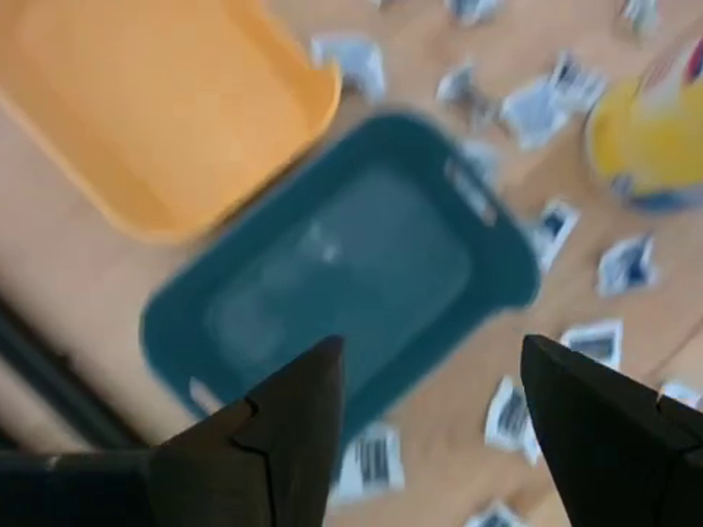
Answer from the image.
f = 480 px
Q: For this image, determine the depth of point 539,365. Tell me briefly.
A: Somewhere near 92 millimetres.
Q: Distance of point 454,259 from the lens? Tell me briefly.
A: Somewhere near 336 millimetres.
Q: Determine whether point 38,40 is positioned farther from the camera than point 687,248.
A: Nope
